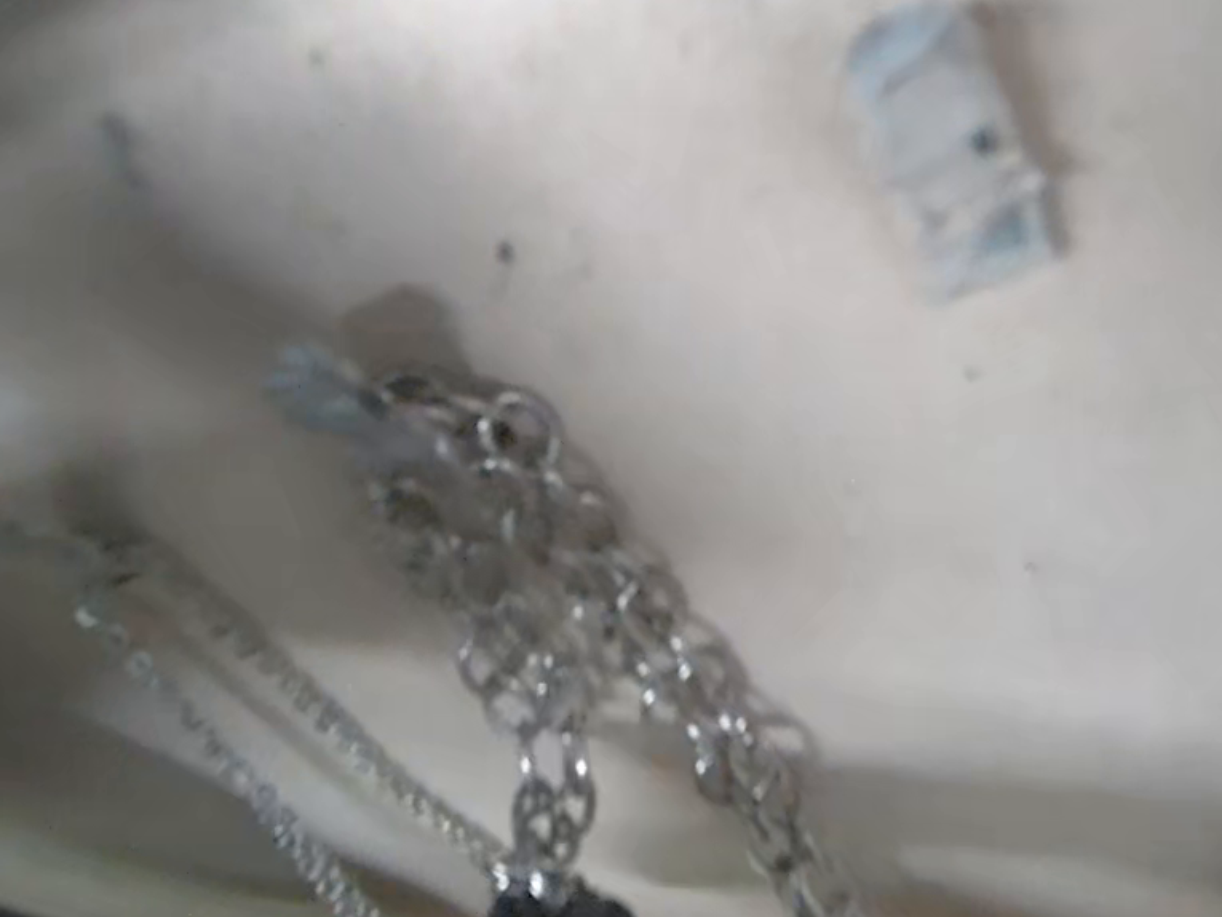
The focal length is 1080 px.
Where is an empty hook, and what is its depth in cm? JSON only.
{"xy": [959, 155], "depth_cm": 6.0}
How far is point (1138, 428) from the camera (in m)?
0.07
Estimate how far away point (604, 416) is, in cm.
8.0
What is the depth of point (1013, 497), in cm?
7.5
